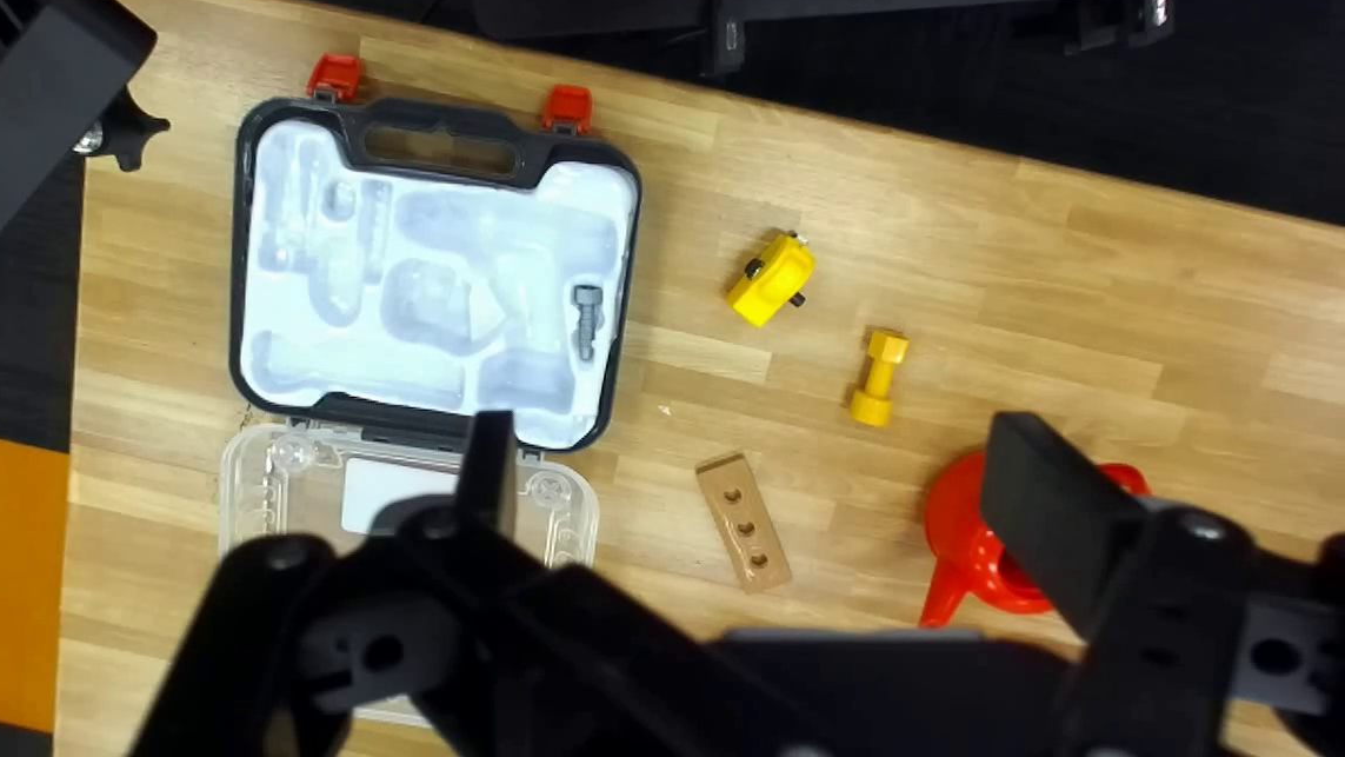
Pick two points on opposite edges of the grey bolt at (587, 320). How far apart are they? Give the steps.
Actual size ~ 5.4 cm
Edge pixels: (587, 286), (587, 360)
Size in the image = 360 - 286 = 74 px
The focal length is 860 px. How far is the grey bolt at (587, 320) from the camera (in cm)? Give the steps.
Distance = focal length * actual size / size in the image = 860 * 5.4 / 74 = 62.8 cm
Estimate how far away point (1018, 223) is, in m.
0.620
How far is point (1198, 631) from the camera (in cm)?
8.8
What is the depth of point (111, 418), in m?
0.704
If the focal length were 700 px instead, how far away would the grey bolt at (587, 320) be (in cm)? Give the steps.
Distance = focal length * actual size / size in the image = 700 * 5.4 / 74 = 51.1 cm
